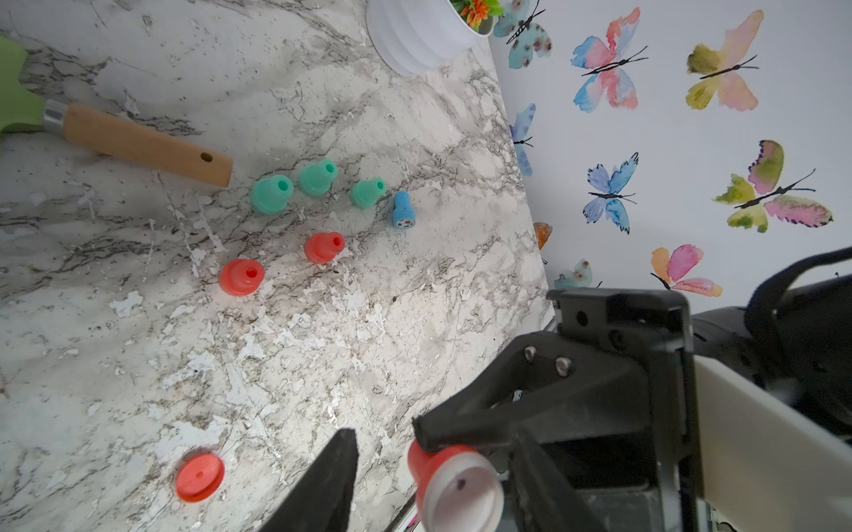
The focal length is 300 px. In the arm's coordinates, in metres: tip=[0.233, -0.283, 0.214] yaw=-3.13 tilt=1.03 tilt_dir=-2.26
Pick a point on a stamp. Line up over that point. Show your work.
Stamp: at (453, 488)
Where the gripper would land: (430, 440)
Offset right in the picture ≈ -0.001 m
Offset up in the picture ≈ -0.010 m
Picture right, in the arm's axes = (cos(yaw), sin(yaw)) = (cos(-3.13), sin(-3.13)) = (-1.000, -0.012)
Picture up, in the arm's axes = (-sin(yaw), cos(yaw)) = (0.012, -1.000)
Move = offset right × picture right + offset up × picture up = -0.001 × (-1.000, -0.012) + (-0.010) × (0.012, -1.000) = (0.001, 0.010) m
Goal = tip + move = (0.233, -0.283) + (0.001, 0.010) = (0.234, -0.273) m
Distance to move = √(0.001² + 0.010²) = 0.010 m
Lined up before moving (within 0.02 m)? 0.010 < 0.02, so yes
